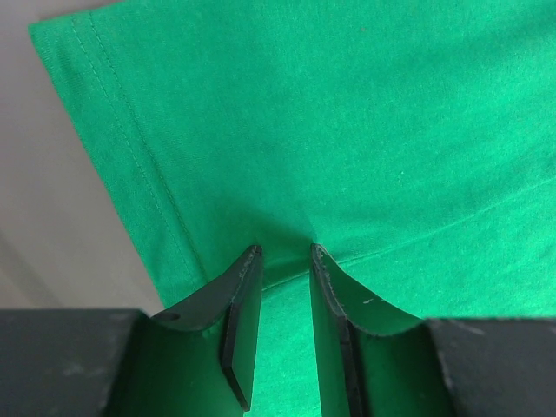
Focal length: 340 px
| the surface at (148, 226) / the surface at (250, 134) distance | 57 millimeters |
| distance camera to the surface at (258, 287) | 126 millimeters |
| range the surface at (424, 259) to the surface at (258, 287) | 88 millimeters |
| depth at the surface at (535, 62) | 143 millimeters |
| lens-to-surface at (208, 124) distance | 133 millimeters |
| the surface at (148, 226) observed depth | 141 millimeters |
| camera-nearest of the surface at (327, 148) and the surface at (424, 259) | The surface at (327, 148) |
